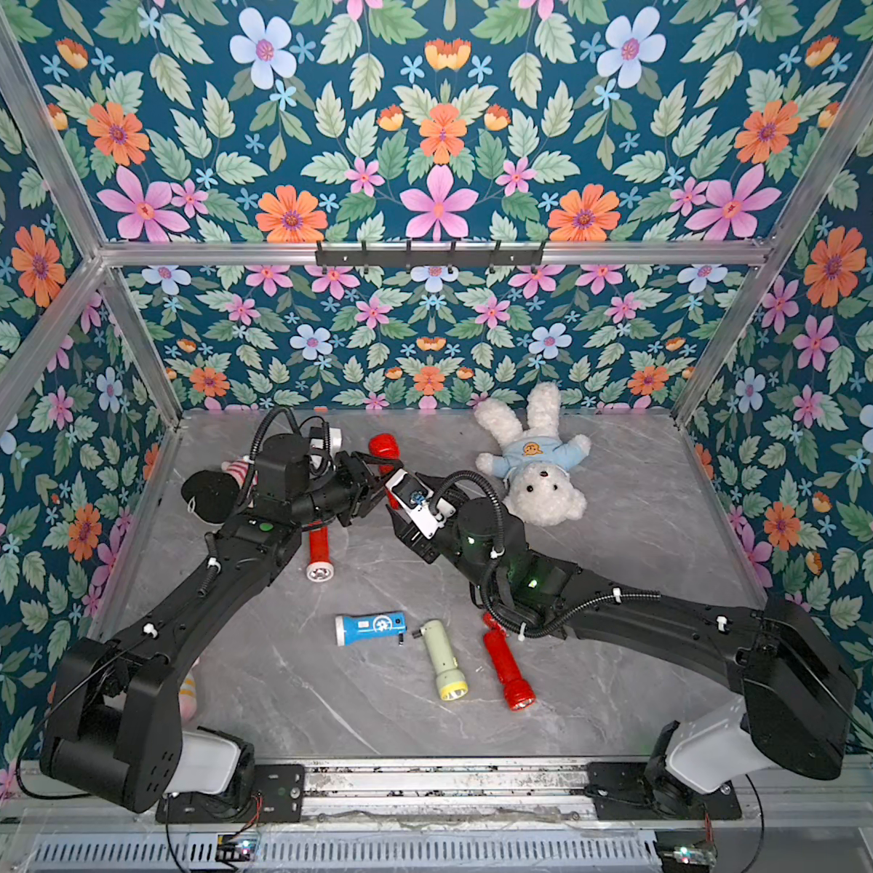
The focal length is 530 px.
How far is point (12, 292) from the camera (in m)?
0.771
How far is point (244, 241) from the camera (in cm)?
94.0
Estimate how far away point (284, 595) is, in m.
0.947
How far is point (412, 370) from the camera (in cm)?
117.6
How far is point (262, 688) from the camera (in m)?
0.847
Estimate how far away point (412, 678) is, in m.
0.854
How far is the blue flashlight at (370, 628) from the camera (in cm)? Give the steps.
True size ~ 12.0 cm
Edge pixels: (333, 628), (406, 628)
Size in the image = 406 - 333 = 73 px
Distance = focal length * true size / size in the image = 530 * 12.0 / 73 = 87.1 cm
